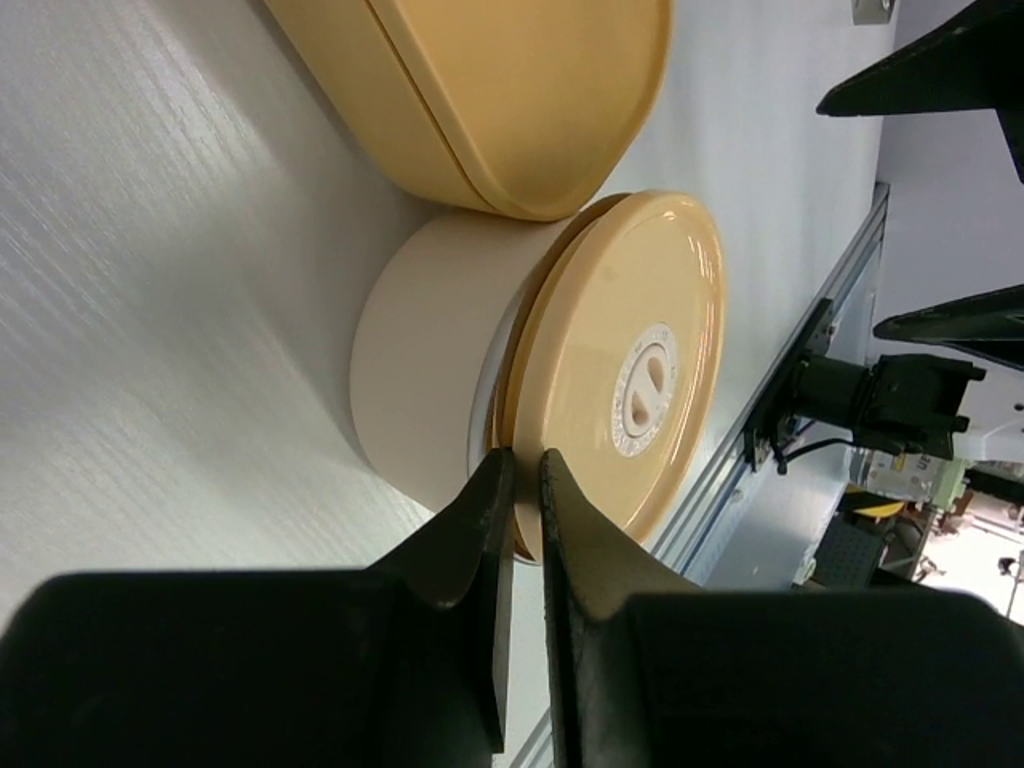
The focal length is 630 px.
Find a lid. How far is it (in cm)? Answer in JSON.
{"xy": [538, 88], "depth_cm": 16.5}
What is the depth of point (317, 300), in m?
0.184
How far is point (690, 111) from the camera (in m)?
0.322
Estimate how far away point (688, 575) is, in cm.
54.5
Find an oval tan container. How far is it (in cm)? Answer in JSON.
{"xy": [567, 336], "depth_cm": 14.1}
